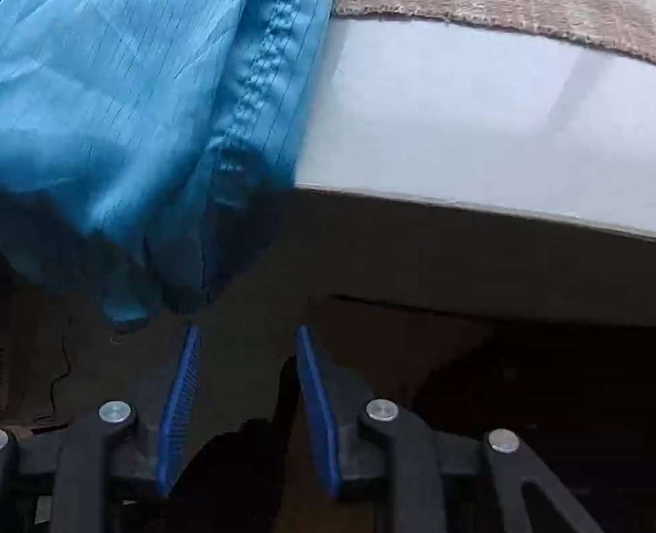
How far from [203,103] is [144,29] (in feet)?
0.19

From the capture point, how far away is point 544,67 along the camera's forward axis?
0.11m

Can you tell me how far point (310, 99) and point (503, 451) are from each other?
0.12 m

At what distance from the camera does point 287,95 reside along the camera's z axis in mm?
125

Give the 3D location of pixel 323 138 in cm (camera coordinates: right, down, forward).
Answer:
(-0.1, -4.0, 12.8)

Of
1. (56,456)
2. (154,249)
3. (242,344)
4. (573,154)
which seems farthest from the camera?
(242,344)

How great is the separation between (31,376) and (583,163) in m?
1.32

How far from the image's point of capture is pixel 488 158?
11.4cm

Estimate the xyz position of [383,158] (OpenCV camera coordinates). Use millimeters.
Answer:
(17, -32, 123)

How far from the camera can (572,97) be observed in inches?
4.30

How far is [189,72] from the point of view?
13.2 cm

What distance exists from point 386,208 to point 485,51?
63 mm

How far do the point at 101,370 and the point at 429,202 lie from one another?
3.452ft

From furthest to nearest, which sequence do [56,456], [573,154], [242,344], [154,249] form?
1. [242,344]
2. [154,249]
3. [573,154]
4. [56,456]

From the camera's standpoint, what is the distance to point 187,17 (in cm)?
13.9

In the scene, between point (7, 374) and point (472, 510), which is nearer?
point (472, 510)

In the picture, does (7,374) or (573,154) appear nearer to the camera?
(573,154)

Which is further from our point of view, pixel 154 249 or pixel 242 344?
pixel 242 344

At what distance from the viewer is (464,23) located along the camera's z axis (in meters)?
0.12

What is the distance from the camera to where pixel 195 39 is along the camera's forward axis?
13.5 centimetres

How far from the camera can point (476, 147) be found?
0.11m

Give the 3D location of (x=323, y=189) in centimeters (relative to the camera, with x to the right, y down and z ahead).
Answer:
(-0.1, -2.4, 12.8)

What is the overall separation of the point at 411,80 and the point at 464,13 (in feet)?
0.12
